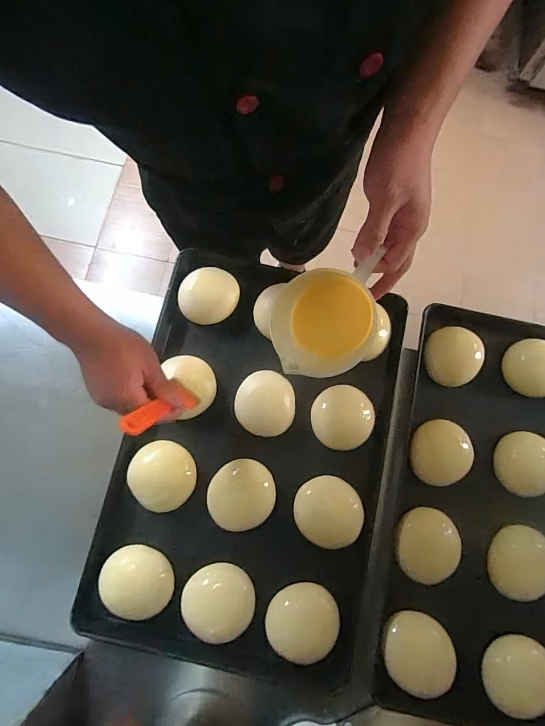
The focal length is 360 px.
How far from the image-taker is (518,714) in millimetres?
487

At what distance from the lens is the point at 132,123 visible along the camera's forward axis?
278 millimetres

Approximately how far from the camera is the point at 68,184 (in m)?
1.447

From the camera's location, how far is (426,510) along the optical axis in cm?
55.0

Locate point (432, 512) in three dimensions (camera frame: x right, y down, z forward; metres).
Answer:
(0.244, 0.227, 0.548)

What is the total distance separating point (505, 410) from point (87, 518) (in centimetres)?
69.8

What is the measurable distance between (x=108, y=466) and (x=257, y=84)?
575 millimetres

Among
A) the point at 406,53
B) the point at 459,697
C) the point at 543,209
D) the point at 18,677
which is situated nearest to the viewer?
the point at 406,53

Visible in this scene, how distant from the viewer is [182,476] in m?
0.555

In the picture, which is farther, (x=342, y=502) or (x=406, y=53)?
(x=342, y=502)

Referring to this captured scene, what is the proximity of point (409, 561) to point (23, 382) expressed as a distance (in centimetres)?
66.6

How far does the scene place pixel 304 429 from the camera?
22.70 inches

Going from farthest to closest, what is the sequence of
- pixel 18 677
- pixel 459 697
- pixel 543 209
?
1. pixel 543 209
2. pixel 459 697
3. pixel 18 677

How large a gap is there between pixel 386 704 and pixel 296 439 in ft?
1.215

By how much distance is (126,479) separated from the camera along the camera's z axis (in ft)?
1.775

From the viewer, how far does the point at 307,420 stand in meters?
0.579

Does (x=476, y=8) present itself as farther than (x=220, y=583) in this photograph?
No

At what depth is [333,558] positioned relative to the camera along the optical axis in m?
0.539

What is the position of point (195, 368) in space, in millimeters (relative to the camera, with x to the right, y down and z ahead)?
(-122, 9, 569)

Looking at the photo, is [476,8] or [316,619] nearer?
[476,8]

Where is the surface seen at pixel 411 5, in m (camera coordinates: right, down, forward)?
(0.094, -0.241, 0.242)

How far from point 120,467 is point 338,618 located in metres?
0.387

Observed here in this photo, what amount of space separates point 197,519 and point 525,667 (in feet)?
1.673
